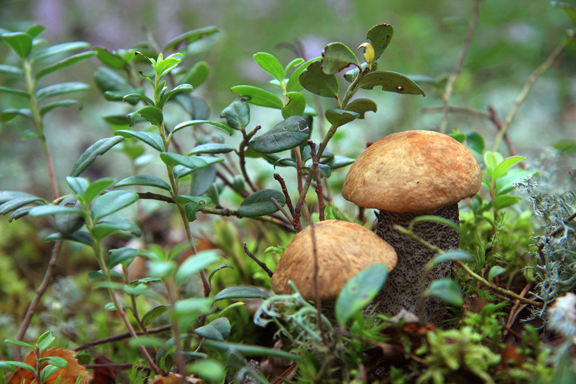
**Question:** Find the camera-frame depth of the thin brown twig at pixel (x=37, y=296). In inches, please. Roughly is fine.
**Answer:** around 7 inches

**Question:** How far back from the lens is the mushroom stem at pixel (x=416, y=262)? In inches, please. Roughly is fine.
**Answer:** around 6 inches

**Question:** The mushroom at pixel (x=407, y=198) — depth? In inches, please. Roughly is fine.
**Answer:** around 5 inches

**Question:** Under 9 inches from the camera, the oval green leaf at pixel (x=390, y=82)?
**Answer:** yep

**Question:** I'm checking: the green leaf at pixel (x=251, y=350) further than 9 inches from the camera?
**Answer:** nope

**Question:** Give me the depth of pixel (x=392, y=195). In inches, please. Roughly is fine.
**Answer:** around 5 inches

